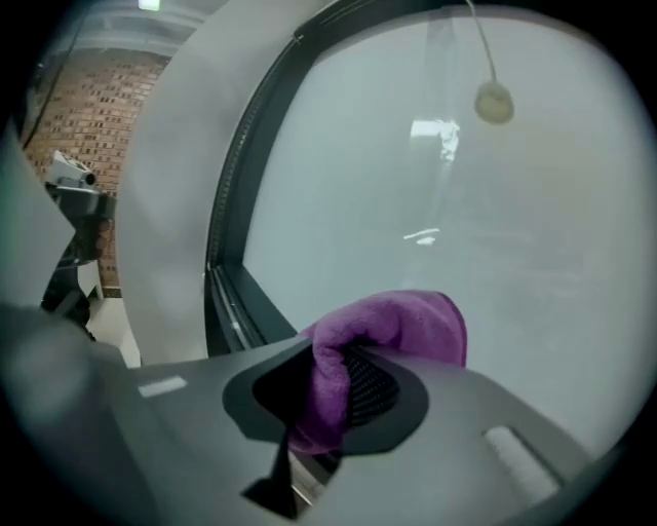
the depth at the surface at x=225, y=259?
0.393 m

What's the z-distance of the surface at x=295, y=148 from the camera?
0.280 m

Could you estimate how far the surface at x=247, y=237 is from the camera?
0.408 m

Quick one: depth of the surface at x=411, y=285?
0.146 m

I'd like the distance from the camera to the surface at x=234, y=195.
0.343 m

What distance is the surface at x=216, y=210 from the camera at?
0.349 m

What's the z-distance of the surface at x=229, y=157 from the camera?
0.322 m

